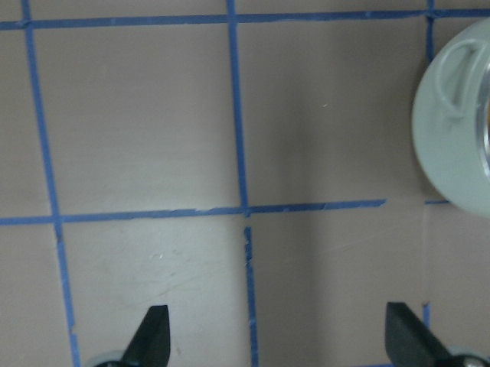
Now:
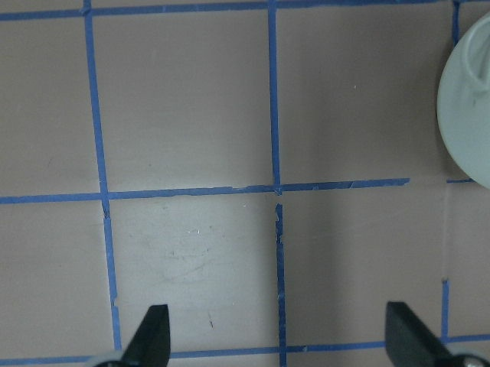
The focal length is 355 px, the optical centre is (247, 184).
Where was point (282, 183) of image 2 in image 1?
[250, 204]
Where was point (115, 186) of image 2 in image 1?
[67, 209]
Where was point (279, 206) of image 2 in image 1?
[248, 228]
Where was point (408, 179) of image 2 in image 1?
[384, 200]
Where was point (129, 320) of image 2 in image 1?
[88, 348]
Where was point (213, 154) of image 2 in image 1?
[175, 174]
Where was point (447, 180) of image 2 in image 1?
[425, 202]
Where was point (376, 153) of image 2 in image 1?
[350, 173]
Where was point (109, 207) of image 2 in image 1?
[61, 231]
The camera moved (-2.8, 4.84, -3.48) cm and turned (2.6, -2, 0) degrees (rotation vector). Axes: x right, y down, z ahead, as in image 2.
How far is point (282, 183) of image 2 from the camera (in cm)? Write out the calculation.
Match in image 1: (250, 204)
Lens distortion: small
With the camera's turn undone = (250, 204) rotated by (-2.6, 2, 0) degrees = (262, 220)
Disparity in y = 220 - 183 = 37 px
Pixels from centre = 220 - 184 = 36 px
Depth = (focal length * move down - pixels from centre * move ahead) / disparity = (355 * 4.84 - 36 * (-3.48)) / 37 = (1718.2 - (-125.28)) / 37 = 1843.48 / 37 = 49.8 cm
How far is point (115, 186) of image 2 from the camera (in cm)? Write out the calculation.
Match in image 1: (67, 209)
Lens distortion: small
With the camera's turn undone = (67, 209) rotated by (-2.6, 2, 0) degrees = (82, 225)
Disparity in y = 225 - 186 = 39 px
Pixels from centre = 225 - 184 = 41 px
Depth = (focal length * move down - pixels from centre * move ahead) / disparity = (355 * 4.84 - 41 * (-3.48)) / 39 = (1718.2 - (-142.68)) / 39 = 1860.88 / 39 = 47.7 cm
